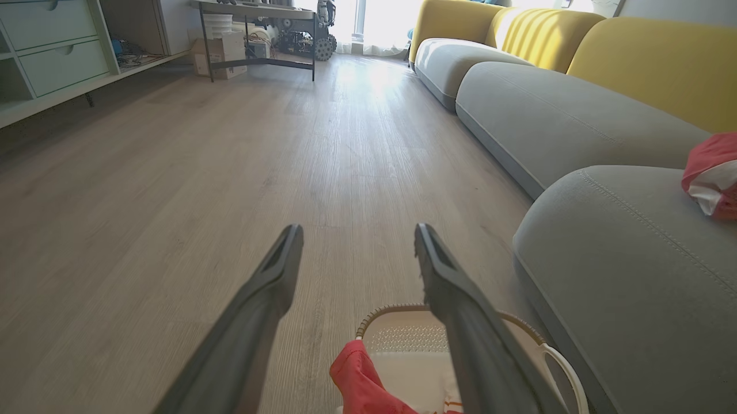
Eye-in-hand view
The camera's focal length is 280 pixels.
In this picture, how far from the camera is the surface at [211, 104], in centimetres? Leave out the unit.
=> 160.6
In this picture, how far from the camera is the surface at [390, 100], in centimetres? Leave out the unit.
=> 201.9
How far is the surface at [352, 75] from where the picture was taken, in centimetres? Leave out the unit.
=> 258.7
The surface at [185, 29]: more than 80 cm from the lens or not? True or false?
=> True.
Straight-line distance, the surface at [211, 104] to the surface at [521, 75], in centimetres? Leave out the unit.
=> 162.4
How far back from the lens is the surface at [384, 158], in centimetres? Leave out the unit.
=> 123.7
